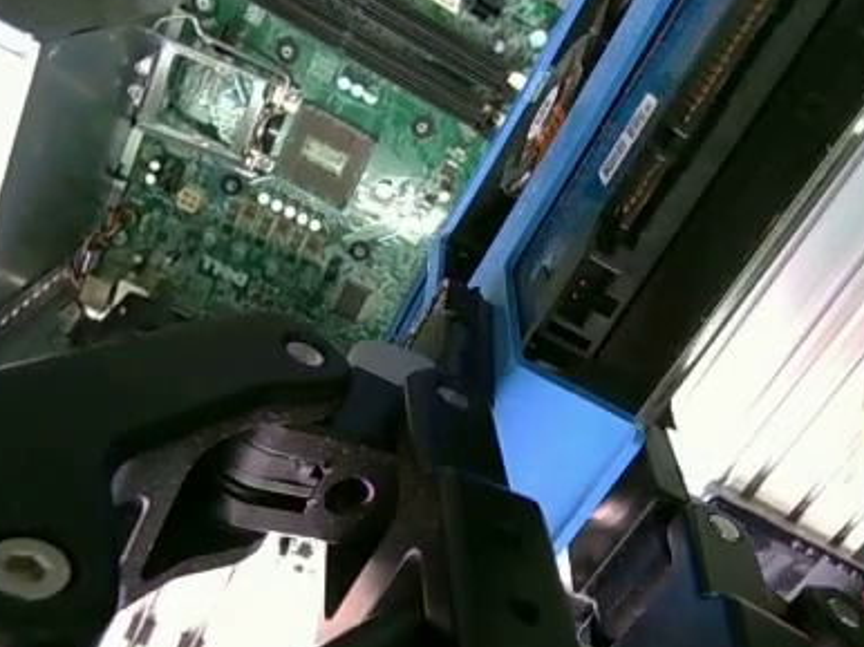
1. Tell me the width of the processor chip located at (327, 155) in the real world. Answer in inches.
1.6 inches
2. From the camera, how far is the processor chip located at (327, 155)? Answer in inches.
18.1 inches
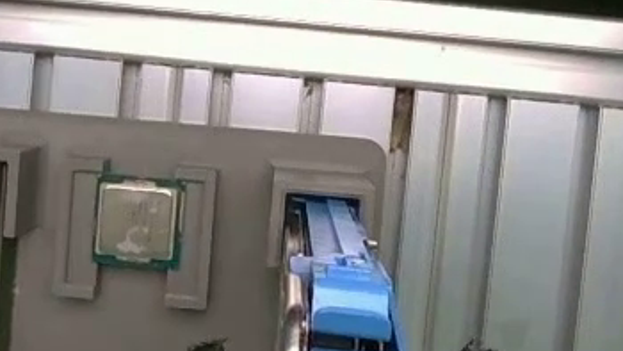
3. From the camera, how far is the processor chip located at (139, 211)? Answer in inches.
11.4 inches
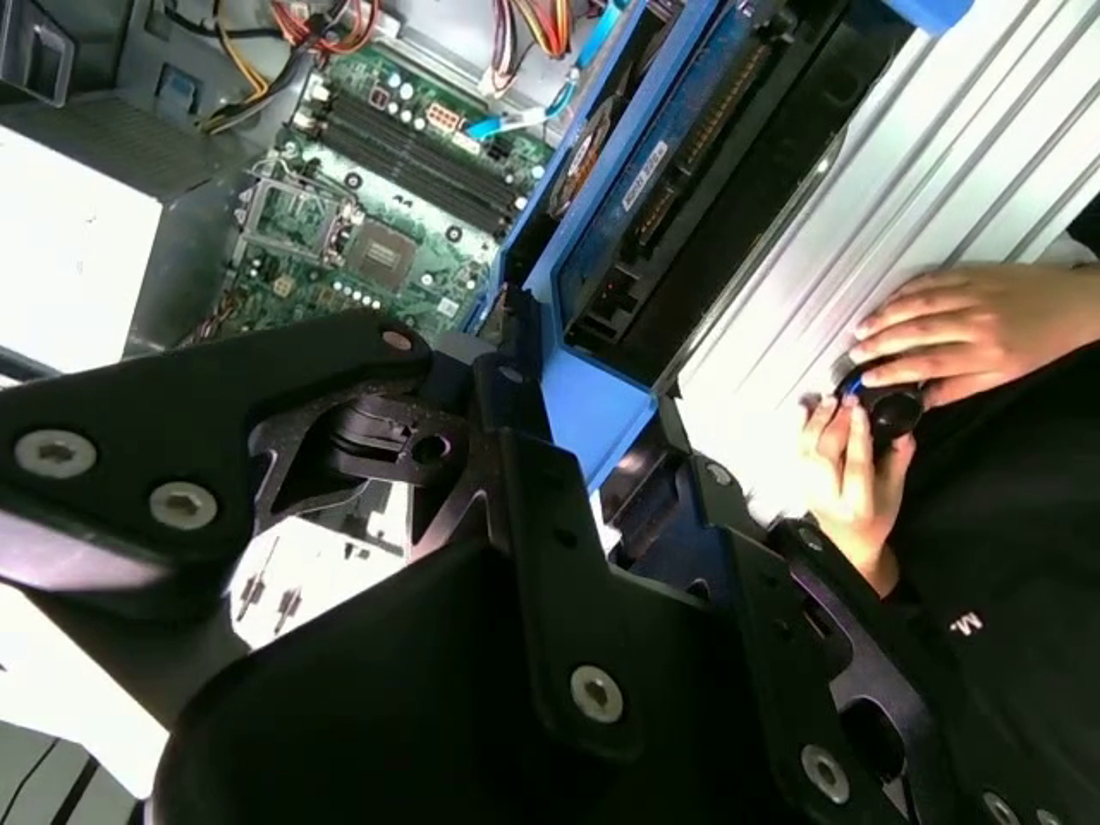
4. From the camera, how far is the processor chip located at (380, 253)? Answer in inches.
18.8 inches
